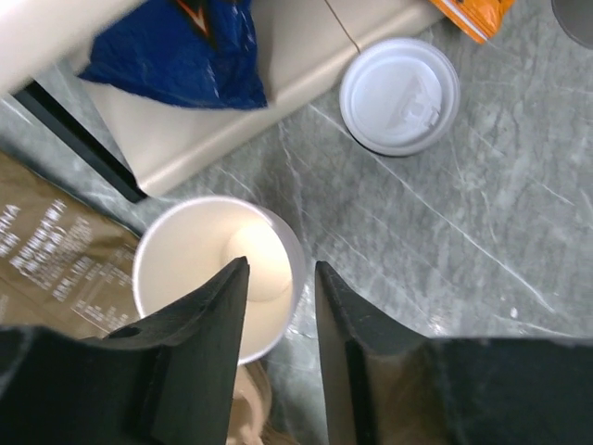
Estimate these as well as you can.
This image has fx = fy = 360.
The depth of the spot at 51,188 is 35.1 centimeters.
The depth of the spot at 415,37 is 32.7 centimeters.
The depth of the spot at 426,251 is 32.4 centimeters.
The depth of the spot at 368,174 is 33.2 centimeters.
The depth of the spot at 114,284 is 32.5 centimeters.
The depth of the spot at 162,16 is 28.3 centimeters.
